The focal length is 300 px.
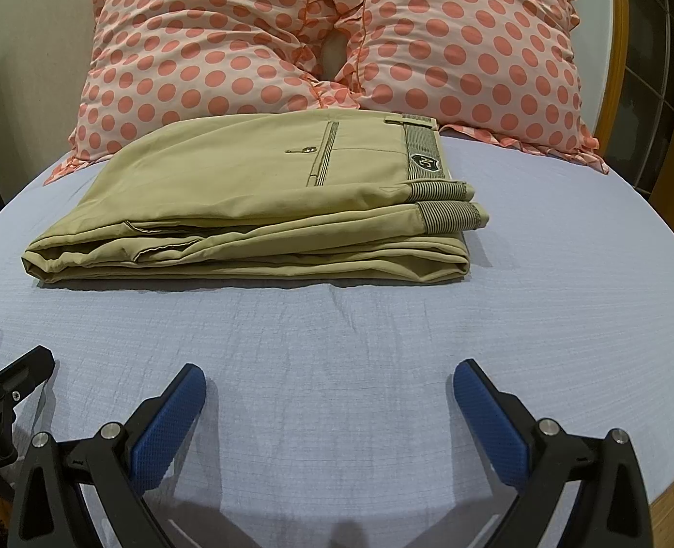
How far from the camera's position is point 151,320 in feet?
0.425

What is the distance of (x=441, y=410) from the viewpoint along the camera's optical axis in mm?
101

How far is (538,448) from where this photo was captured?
0.181ft

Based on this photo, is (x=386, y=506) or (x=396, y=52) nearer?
(x=386, y=506)

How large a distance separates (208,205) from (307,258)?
0.059m

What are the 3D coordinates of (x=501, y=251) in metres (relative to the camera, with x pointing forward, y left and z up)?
(0.168, -0.104, 0.014)

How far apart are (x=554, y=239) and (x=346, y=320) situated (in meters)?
0.175

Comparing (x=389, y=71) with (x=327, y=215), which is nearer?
(x=327, y=215)

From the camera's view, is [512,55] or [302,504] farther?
[512,55]

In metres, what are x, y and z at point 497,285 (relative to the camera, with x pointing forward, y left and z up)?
(0.147, -0.088, -0.006)

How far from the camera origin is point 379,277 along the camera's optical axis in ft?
0.489

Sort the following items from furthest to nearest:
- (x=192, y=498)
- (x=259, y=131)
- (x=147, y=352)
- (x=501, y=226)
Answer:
(x=259, y=131), (x=501, y=226), (x=147, y=352), (x=192, y=498)

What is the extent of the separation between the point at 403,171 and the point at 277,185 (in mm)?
88

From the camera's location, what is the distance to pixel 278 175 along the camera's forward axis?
0.193 metres

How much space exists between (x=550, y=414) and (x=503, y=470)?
5.6cm

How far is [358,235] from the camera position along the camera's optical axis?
0.141m

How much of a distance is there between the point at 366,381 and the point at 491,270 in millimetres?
99

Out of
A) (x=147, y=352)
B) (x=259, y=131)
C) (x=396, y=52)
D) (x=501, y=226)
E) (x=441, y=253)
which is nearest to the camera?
(x=147, y=352)

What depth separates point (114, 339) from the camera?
0.120 meters

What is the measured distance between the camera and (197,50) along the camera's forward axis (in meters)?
0.306

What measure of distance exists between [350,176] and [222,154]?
0.117m

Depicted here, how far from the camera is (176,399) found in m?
0.081

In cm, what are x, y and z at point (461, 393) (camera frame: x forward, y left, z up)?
(9.9, -4.7, -4.4)
